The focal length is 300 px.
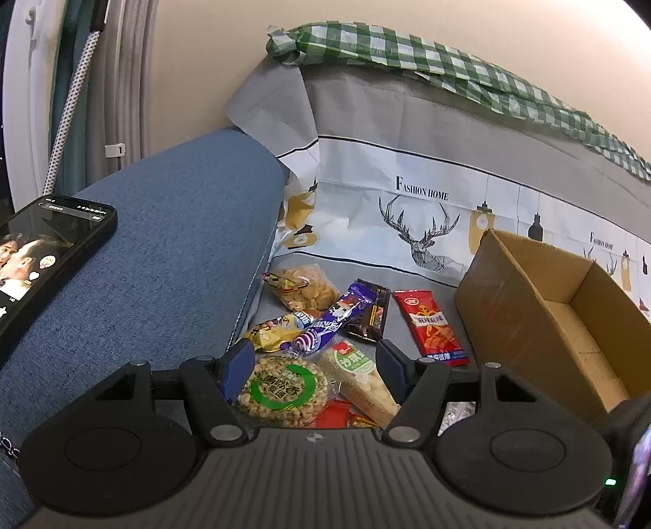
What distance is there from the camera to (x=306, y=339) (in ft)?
1.015

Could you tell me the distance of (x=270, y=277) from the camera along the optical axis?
14.72 inches

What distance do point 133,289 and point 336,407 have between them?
0.664ft

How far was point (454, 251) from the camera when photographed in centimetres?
58.1

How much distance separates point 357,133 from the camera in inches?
21.33

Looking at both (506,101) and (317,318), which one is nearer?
(317,318)

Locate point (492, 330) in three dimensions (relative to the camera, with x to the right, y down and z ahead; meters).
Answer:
(0.217, 0.071, 0.326)

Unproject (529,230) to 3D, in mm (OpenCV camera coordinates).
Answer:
(511, -104, 591)

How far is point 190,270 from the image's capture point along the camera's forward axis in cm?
18.7

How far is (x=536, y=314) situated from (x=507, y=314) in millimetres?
55

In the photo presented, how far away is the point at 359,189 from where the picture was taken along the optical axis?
0.576 meters

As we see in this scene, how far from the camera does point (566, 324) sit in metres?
0.385

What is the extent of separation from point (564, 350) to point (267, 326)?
11.60 inches

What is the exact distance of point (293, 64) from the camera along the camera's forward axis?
475mm

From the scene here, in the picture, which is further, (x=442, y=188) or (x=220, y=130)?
(x=442, y=188)

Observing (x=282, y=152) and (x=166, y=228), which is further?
(x=282, y=152)

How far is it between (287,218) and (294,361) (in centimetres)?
34.4

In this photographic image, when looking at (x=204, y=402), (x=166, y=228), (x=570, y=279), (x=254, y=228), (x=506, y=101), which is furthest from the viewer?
(x=506, y=101)

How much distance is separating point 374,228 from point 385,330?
0.277 meters

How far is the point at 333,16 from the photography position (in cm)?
56.5

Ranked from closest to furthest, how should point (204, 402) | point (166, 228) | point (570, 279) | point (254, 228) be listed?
point (204, 402), point (166, 228), point (254, 228), point (570, 279)

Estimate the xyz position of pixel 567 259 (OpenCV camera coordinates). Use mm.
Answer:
(430, -23, 386)

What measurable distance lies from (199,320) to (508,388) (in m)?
0.172
